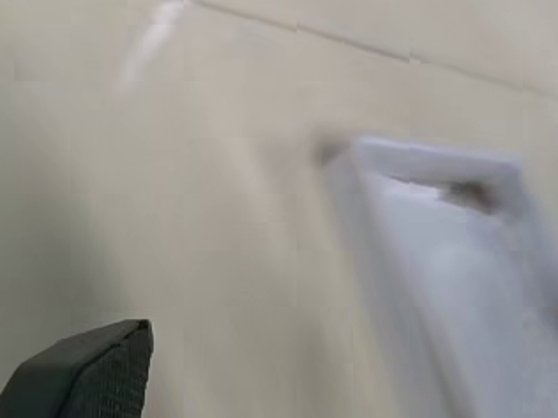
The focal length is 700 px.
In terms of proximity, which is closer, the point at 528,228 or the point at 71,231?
the point at 71,231

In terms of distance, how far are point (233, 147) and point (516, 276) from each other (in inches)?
5.00

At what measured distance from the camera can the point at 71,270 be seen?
17.4cm

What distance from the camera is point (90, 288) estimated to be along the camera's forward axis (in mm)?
174

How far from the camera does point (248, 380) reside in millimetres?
187

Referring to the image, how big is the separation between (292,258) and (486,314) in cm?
8.1

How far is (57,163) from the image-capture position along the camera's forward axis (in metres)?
0.191

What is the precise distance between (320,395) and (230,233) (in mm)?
55

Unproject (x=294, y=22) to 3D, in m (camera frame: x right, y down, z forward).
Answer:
(0.006, -0.075, 0.289)

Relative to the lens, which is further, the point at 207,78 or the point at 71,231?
the point at 207,78

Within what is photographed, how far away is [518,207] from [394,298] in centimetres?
10.5

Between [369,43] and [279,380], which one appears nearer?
[279,380]

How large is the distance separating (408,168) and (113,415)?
204mm

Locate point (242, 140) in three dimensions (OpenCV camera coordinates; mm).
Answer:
(-12, -23, 237)

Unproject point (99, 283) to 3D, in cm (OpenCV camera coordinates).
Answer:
(-4.5, 1.9, 17.7)

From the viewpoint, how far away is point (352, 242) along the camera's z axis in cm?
23.7

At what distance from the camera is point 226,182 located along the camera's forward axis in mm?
222

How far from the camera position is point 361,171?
0.248m

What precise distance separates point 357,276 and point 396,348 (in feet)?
0.089

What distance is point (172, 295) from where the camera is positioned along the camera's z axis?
0.188m

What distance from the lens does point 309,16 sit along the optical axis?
0.974 ft
